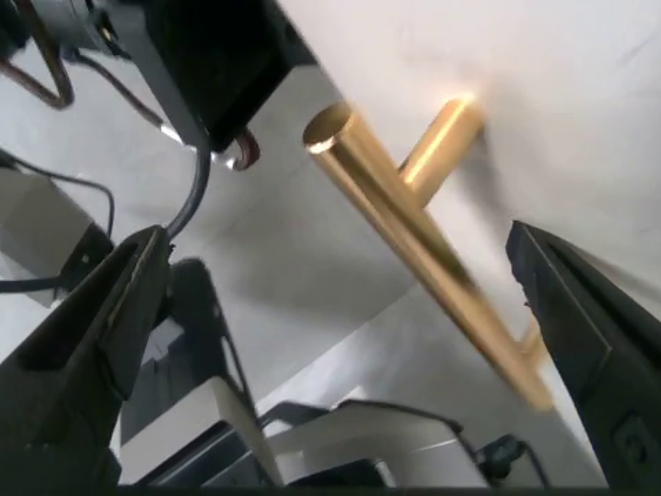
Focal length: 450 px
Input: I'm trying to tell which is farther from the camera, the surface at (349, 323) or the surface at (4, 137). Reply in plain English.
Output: The surface at (349, 323) is more distant.
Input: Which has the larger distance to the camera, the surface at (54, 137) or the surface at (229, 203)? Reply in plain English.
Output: Farther: the surface at (229, 203)
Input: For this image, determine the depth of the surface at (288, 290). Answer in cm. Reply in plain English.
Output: The surface at (288, 290) sits about 87.9 cm away.
